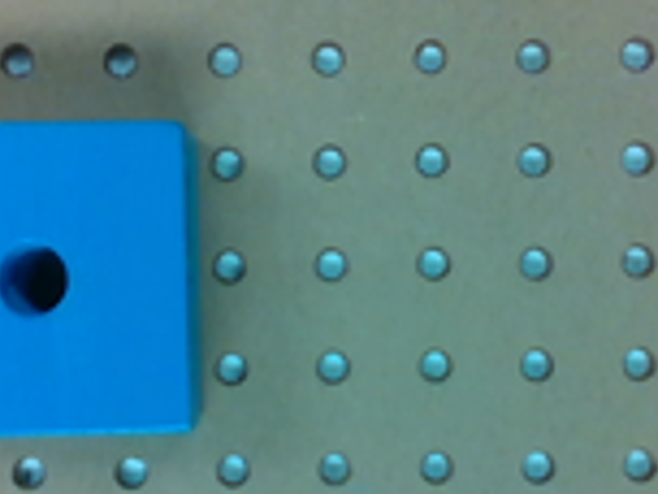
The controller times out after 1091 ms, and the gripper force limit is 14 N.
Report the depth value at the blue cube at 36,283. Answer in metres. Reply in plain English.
About 0.320m from the camera.
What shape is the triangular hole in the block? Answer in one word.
Round
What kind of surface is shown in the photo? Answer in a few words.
A grey surface with rows of small round dots
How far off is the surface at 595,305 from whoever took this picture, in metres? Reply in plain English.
I'd estimate 0.328m.
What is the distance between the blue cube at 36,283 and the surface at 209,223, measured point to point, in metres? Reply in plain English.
Looks like 0.044m.
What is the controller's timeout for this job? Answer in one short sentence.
The controller's timeout is 1091 ms.
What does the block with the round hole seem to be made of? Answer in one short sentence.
It seems to be made of smooth plastic.
